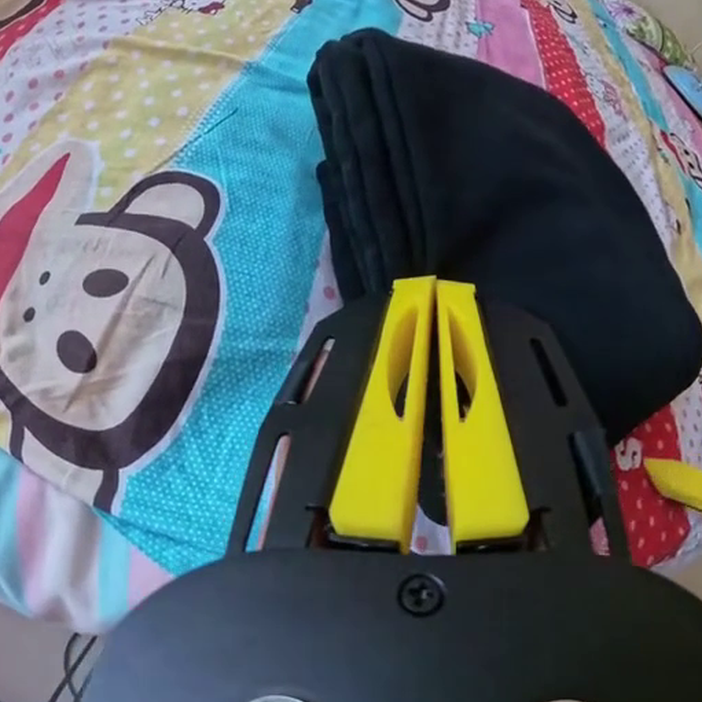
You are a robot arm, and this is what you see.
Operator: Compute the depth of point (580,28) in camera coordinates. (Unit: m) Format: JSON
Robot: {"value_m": 0.66}
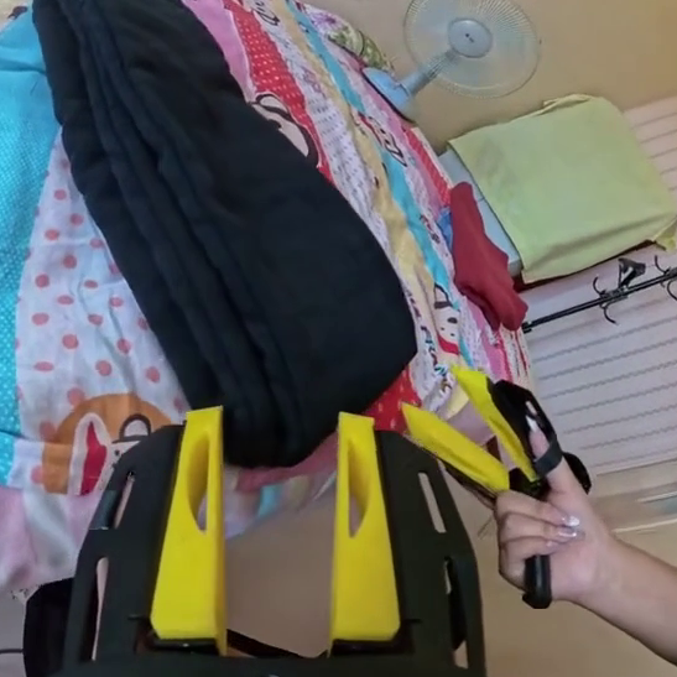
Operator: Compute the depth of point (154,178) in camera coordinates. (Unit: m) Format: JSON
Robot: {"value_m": 0.19}
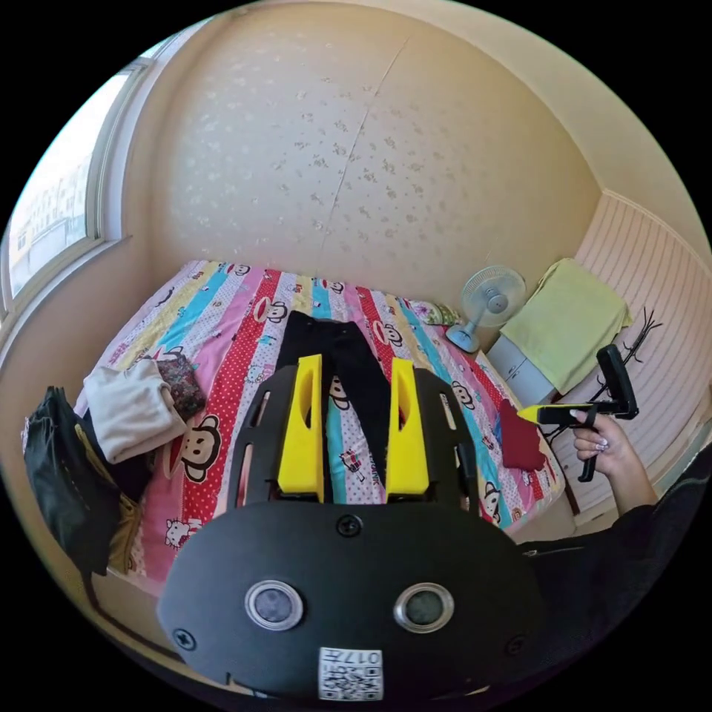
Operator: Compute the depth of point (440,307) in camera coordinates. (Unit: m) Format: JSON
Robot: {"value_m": 1.81}
